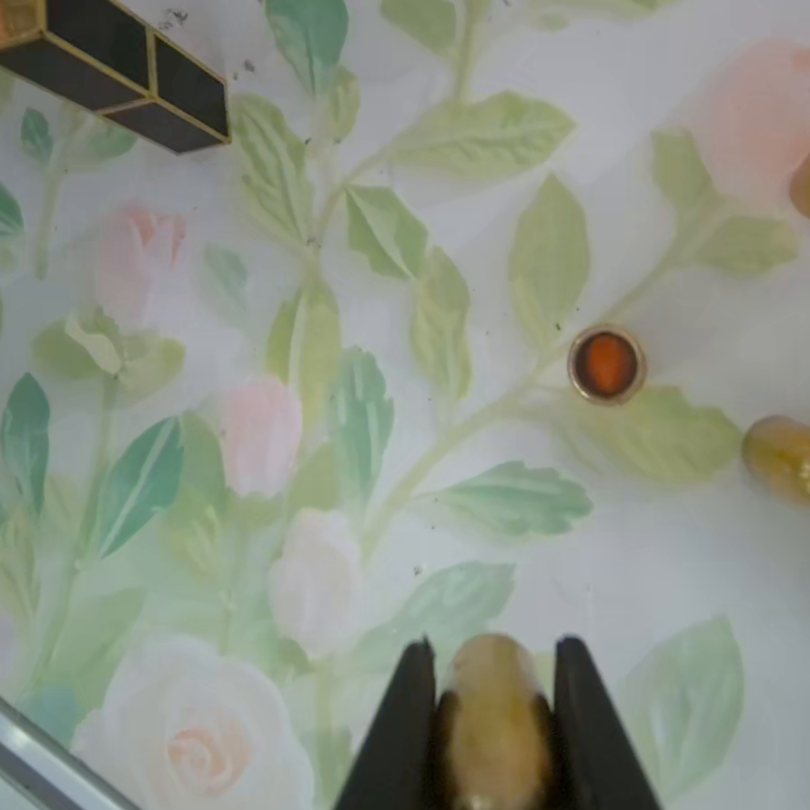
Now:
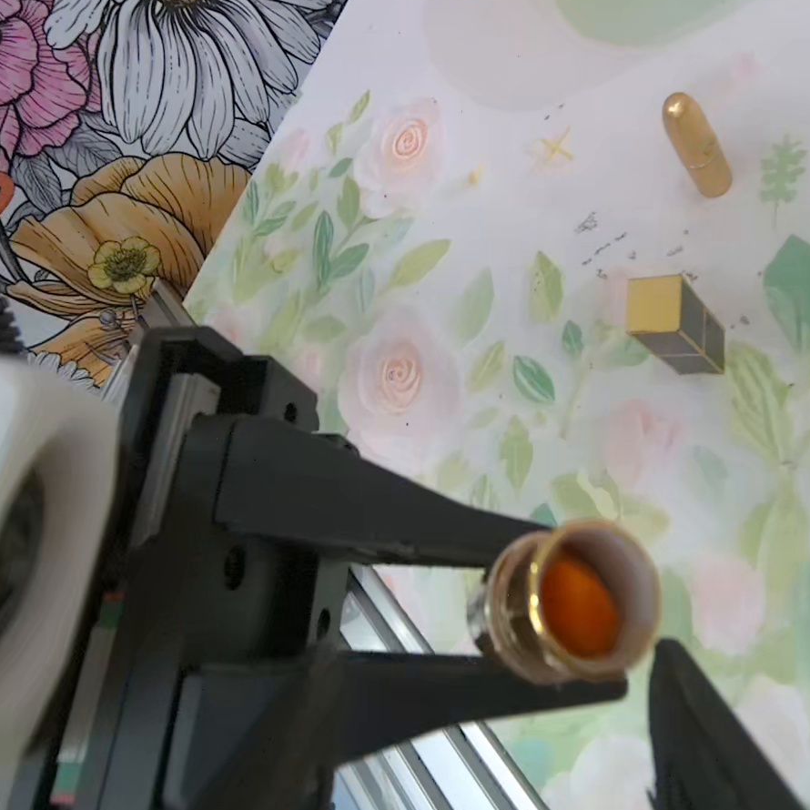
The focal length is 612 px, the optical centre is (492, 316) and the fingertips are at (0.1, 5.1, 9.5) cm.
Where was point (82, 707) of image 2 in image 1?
out of view
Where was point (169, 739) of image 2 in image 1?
out of view
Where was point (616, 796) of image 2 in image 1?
[159, 713]
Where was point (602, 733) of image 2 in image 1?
[135, 642]
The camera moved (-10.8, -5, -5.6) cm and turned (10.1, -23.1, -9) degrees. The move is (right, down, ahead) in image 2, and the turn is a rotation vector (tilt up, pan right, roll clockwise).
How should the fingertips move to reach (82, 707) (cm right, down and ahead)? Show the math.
Match in image 1: out of view, so can't triangulate
Estimated depth ≈ 10.6 cm
Right of the camera ≈ -7.1 cm
Down from the camera ≈ 6.3 cm
Offset = (right, down, depth) − fingertips = (-7.1, 6.3, 10.6) − (0.1, 5.1, 9.5) = (-7.2, 1.2, 1.1) cm
If I closed now, would that point be between the fingertips? no
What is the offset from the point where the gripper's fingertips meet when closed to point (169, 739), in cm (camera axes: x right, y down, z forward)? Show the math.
Match in image 1: out of view, so can't triangulate
Estimated depth ≈ 10.3 cm
Right of the camera ≈ -5.4 cm
Down from the camera ≈ 6.6 cm
Offset = (right, down, depth) − fingertips = (-5.4, 6.6, 10.3) − (0.1, 5.1, 9.5) = (-5.5, 1.5, 0.8) cm
If I closed now, would that point be between the fingertips? no
